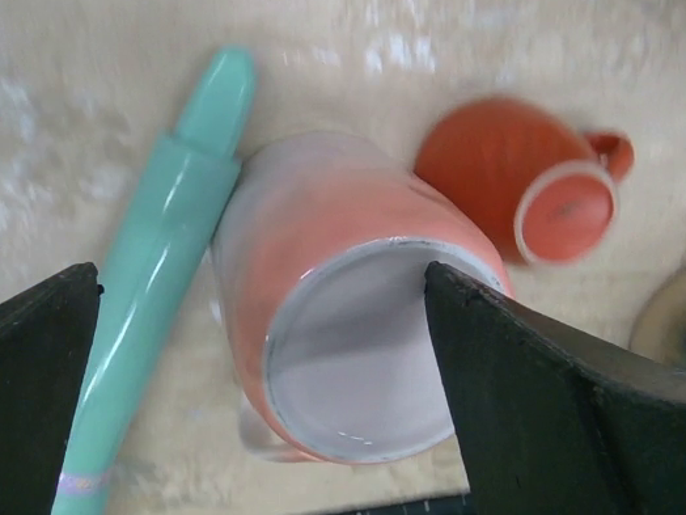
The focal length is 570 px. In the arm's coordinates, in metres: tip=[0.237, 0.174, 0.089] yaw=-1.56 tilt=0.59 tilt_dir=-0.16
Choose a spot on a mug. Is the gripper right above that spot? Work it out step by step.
Mug: pixel (337, 226)
Going straight down, the gripper lands at: (257, 308)
Offset right in the image ≈ 0.020 m
Offset up in the image ≈ 0.021 m
Image right, in the arm's axes = (cos(yaw), sin(yaw)) = (cos(-1.56), sin(-1.56)) = (0.011, -1.000)
Image up, in the arm's axes = (-sin(yaw), cos(yaw)) = (1.000, 0.011)
Move = offset right × image right + offset up × image up = 0.020 × (0.011, -1.000) + 0.021 × (1.000, 0.011) = (0.021, -0.020) m
Target = tip + move = (0.237, 0.174) + (0.021, -0.020) = (0.258, 0.154) m
Length of the move = √(0.021² + (-0.020)²) = 0.029 m
Lined up (within 0.02 m)? 0.029 ≥ 0.02, so no
